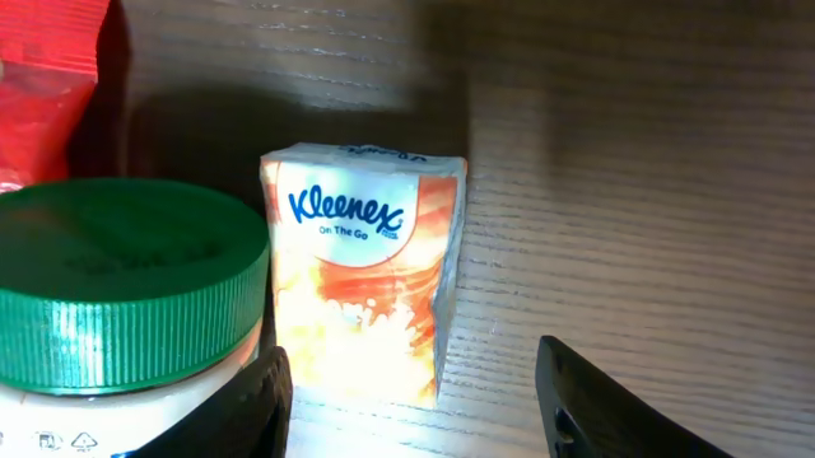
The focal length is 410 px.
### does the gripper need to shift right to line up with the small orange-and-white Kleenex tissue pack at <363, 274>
nope

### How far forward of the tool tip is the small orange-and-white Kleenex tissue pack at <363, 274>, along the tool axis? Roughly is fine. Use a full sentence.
Measured along the approach axis, the fingertips are short of the small orange-and-white Kleenex tissue pack at <363, 274> by 2 cm.

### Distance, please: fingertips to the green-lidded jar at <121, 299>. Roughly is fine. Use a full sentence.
The straight-line distance between the gripper tips and the green-lidded jar at <121, 299> is 6 cm.

